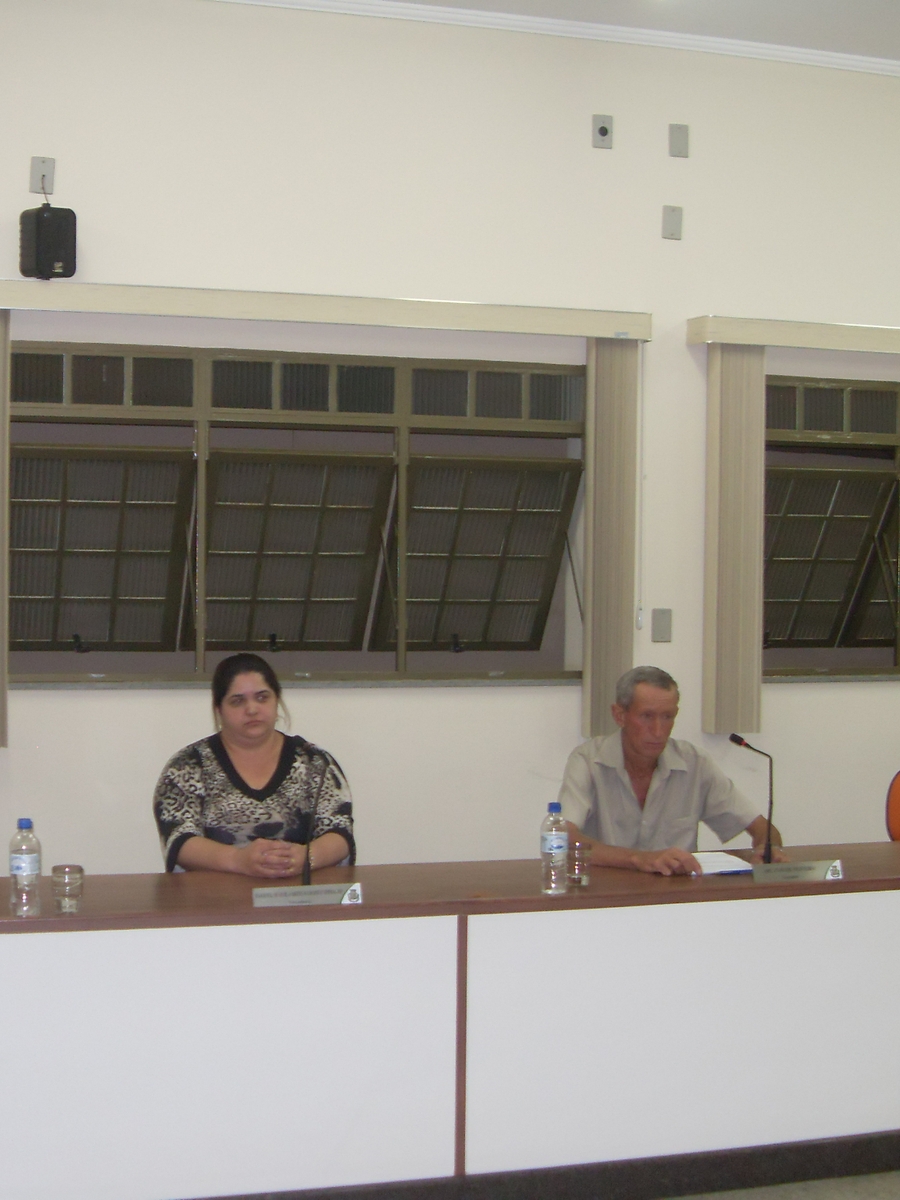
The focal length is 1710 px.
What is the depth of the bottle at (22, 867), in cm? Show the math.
Endpoints: (25, 817), (24, 917)
Real size: about 20.8 cm
Apparent size = sqrt((25 - 24)^2 + (917 - 817)^2) = 100 px
Depth = focal length * real size / apparent size = 1710 * 20.8 / 100 = 355.7 cm
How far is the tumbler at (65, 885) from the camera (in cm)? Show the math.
Endpoints: (67, 864), (67, 913)
Real size: about 10.7 cm
Apparent size = 913 - 864 = 49 px
Depth = focal length * real size / apparent size = 1710 * 10.7 / 49 = 373.4 cm
